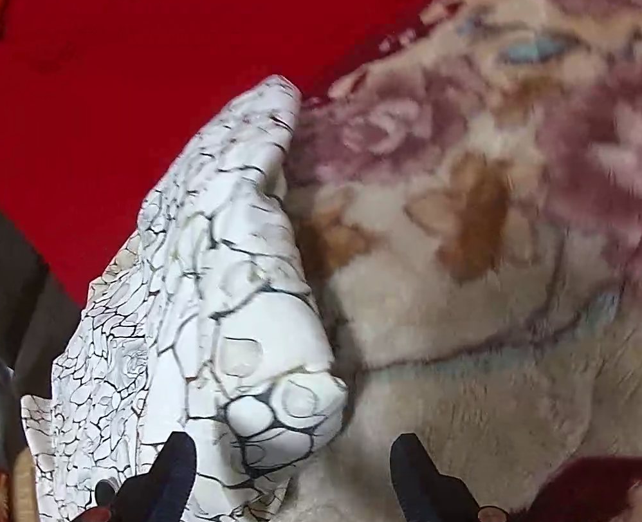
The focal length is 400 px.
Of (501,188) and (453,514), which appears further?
(501,188)

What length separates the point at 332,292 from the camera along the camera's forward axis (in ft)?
0.56

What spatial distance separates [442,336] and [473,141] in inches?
3.70

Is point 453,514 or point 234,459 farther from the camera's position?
point 234,459

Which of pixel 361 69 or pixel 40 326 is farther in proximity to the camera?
pixel 40 326

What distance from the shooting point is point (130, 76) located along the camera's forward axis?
1.392 ft

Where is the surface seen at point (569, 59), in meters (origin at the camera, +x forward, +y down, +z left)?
(0.150, -0.106, -0.123)

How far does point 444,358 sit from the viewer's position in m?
0.12

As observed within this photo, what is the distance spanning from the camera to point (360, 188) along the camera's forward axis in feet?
0.65

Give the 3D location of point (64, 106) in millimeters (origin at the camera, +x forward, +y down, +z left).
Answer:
(445, -238, 351)

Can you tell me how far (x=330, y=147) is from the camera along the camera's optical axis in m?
0.24

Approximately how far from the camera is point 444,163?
170 millimetres

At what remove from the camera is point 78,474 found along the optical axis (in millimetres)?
225

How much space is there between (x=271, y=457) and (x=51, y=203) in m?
0.55

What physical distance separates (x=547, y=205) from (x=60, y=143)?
57.8cm

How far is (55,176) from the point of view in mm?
473

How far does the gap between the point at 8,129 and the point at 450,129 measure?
2.084ft
